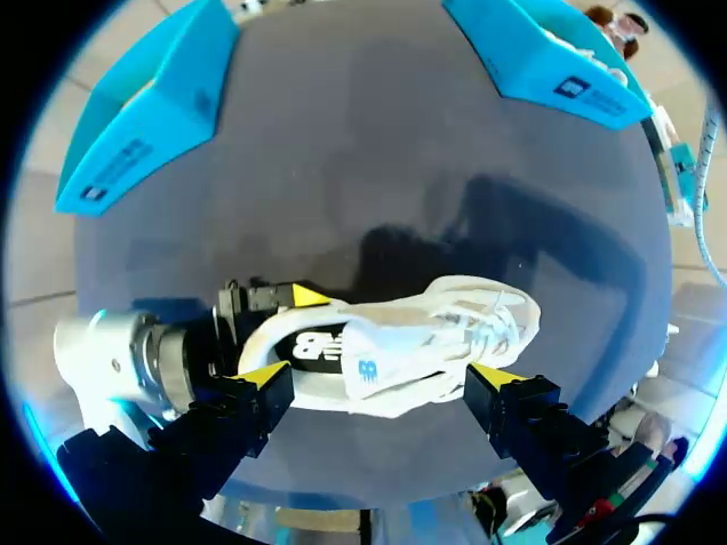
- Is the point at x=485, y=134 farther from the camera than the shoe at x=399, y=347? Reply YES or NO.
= YES.
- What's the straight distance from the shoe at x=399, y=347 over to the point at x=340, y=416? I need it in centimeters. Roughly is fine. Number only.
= 17
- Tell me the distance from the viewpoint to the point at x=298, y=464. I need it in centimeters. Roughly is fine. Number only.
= 27
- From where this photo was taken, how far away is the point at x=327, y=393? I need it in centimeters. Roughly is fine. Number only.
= 18
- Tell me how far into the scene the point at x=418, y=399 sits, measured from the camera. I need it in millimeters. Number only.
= 159
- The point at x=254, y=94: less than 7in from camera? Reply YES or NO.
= NO.
